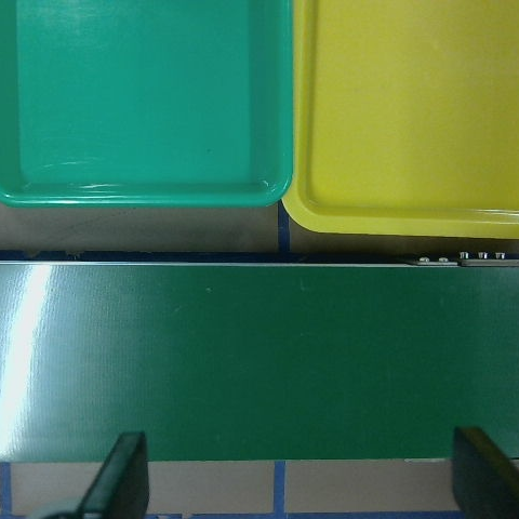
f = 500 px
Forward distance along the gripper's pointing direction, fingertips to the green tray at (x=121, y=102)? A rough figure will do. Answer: ~28 cm
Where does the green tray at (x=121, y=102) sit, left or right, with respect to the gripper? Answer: left
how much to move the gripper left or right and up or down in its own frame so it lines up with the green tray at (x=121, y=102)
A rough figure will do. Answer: left 13 cm and up 16 cm
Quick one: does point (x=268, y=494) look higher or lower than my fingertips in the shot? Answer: lower
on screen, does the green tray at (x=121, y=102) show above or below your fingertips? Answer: above
